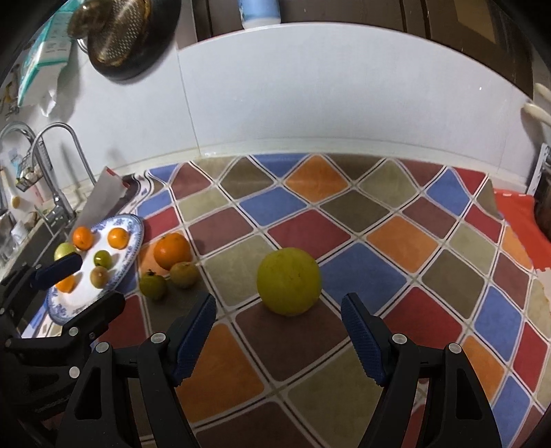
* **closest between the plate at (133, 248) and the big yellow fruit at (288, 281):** big yellow fruit
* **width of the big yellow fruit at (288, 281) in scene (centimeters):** 4.8
